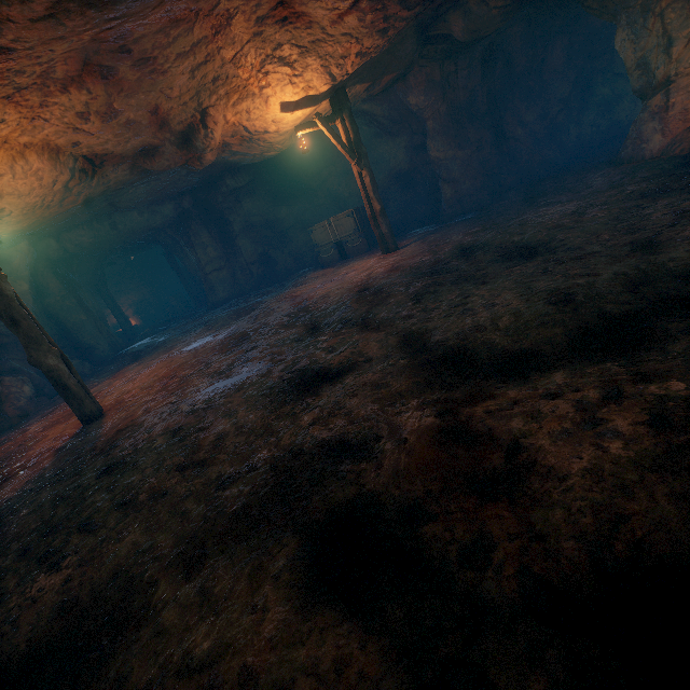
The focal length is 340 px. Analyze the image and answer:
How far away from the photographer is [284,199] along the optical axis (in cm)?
1753

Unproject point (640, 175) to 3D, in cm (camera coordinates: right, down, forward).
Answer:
(611, -351, 712)

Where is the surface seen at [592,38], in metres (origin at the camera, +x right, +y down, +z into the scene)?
(9.08, -11.26, 12.66)

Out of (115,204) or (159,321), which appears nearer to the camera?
(115,204)

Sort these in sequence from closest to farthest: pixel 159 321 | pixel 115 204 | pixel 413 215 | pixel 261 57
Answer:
pixel 261 57, pixel 115 204, pixel 413 215, pixel 159 321

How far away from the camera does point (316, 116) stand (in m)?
9.38

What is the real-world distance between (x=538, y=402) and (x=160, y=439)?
3822 millimetres

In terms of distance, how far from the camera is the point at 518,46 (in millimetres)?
11930

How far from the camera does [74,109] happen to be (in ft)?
21.7

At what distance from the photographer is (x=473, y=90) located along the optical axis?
11.9 m

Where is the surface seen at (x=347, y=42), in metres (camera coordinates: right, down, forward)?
(0.06, -6.57, 7.50)

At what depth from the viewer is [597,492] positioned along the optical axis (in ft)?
4.63

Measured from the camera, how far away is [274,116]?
31.7 ft

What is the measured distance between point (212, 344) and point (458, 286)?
5.77 metres

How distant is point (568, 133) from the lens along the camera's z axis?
14.9m

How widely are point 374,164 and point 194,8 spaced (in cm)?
1126

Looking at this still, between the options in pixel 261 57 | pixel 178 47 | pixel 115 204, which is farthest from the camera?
pixel 115 204

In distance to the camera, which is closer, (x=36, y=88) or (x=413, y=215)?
(x=36, y=88)

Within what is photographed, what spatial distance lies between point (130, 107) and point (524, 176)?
13.0 metres

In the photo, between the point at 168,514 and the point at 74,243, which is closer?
the point at 168,514

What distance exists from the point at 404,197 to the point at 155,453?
49.4 ft

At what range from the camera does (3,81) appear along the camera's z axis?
16.5 feet

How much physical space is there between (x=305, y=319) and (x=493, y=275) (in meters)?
3.64
